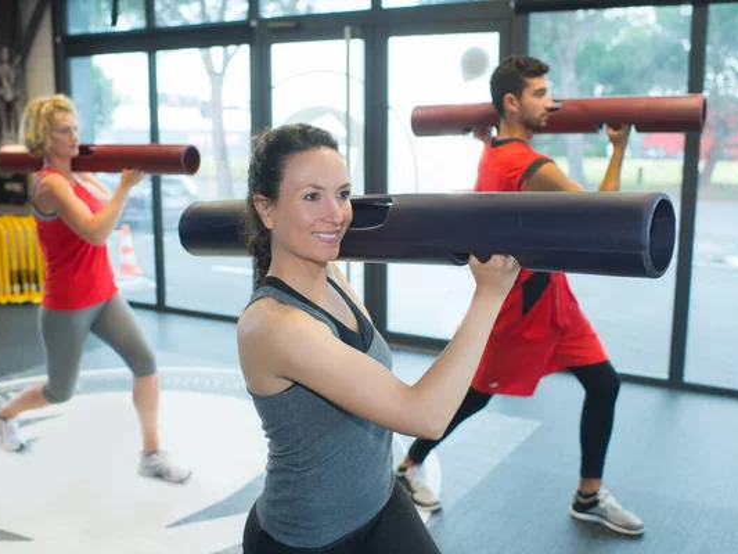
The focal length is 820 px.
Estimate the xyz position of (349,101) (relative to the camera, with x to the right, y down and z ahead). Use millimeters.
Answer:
(-116, -1044, 4901)

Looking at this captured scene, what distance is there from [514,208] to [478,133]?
1821 millimetres

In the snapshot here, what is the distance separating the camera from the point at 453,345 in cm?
134

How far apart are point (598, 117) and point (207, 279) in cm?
479

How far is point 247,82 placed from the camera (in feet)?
18.6

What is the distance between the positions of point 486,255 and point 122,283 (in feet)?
19.8

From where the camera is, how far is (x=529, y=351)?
2767 mm

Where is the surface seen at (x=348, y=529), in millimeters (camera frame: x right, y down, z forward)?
(-39, 468, 1524)

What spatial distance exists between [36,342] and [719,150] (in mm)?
4262

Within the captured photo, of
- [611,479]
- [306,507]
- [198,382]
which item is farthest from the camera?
[198,382]

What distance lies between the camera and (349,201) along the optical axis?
1.48 m

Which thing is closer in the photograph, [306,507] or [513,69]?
[306,507]

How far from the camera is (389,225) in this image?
143cm

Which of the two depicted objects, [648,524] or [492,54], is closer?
[648,524]

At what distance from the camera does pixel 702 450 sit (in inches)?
141

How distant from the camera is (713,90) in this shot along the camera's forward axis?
4268 mm

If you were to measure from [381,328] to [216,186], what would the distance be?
185 cm

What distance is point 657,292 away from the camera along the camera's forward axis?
503cm

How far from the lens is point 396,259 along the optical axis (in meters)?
1.45

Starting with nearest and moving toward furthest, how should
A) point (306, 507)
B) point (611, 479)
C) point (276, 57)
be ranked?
1. point (306, 507)
2. point (611, 479)
3. point (276, 57)

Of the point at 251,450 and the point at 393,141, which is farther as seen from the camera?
the point at 393,141

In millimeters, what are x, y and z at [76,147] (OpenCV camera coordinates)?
(-1097, -486, 3066)

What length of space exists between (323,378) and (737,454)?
2816 millimetres
